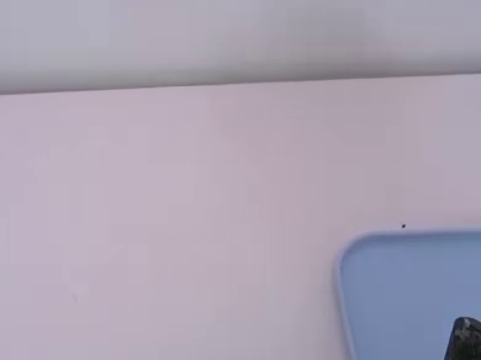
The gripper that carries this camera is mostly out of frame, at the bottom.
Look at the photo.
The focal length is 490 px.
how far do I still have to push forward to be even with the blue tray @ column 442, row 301 19.0 centimetres
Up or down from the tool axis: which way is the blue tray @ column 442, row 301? down
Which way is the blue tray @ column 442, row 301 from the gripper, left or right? right
